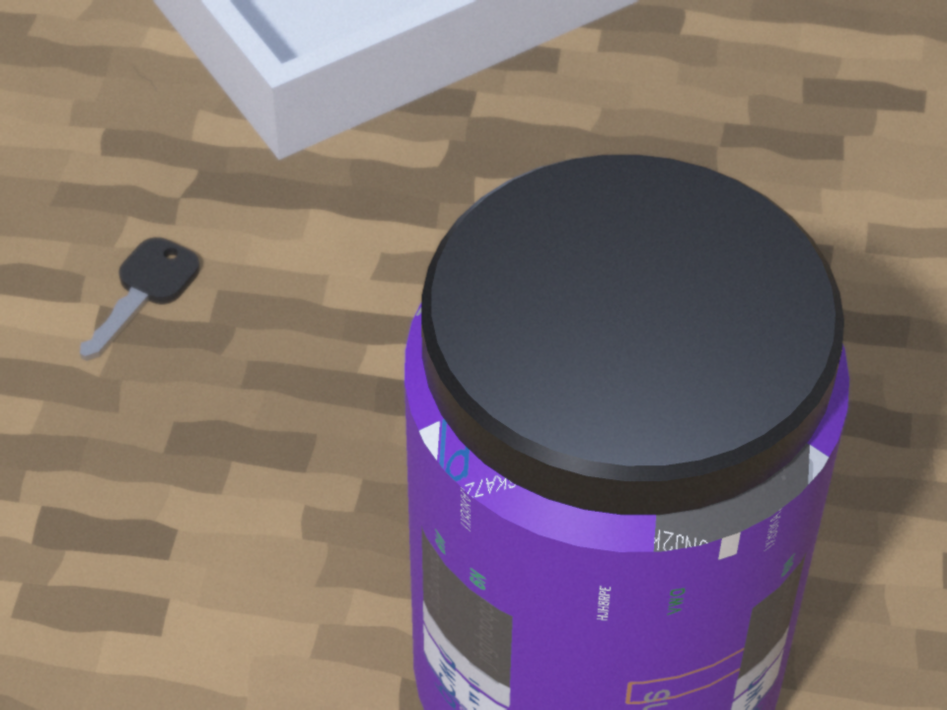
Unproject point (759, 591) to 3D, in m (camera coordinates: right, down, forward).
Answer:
(0.057, 0.047, 0.427)

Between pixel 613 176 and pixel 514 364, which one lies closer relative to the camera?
pixel 514 364

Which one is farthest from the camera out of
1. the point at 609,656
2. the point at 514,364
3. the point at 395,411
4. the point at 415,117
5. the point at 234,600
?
the point at 415,117

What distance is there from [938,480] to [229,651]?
0.187 m

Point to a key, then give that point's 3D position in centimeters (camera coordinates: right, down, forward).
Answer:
(145, 286), at (-9.0, -1.9, 59.0)

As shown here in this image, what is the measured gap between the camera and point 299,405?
22.39 inches

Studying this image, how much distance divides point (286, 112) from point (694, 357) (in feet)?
0.785

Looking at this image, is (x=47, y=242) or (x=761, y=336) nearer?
(x=761, y=336)

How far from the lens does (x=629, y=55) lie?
0.651 metres

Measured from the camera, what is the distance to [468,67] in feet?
2.108

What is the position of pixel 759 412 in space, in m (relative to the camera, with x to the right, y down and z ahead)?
(0.053, 0.011, 0.395)

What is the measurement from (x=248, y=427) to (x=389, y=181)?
0.095 m

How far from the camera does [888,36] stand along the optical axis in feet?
2.156

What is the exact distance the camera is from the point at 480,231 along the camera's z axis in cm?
42.2

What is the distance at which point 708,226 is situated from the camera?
0.423m

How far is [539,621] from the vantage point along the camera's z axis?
0.426 meters

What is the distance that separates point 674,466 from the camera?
0.388 m

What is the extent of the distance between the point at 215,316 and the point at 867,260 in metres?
0.182
